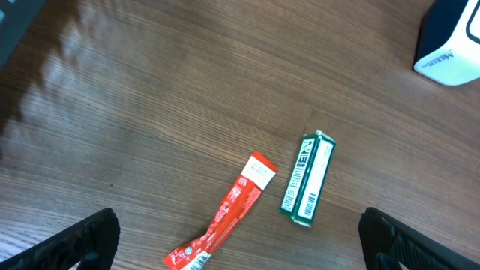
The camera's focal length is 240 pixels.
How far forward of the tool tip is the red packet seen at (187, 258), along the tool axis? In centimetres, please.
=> 9.0 centimetres
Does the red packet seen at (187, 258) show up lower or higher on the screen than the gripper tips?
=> lower
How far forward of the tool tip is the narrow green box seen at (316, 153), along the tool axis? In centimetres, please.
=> 15.7 centimetres
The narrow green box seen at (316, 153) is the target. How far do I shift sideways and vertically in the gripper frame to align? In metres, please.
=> 0.082 metres to the right and 0.060 metres down
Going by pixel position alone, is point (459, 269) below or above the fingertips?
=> below
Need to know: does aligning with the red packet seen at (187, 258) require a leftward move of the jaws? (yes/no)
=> yes
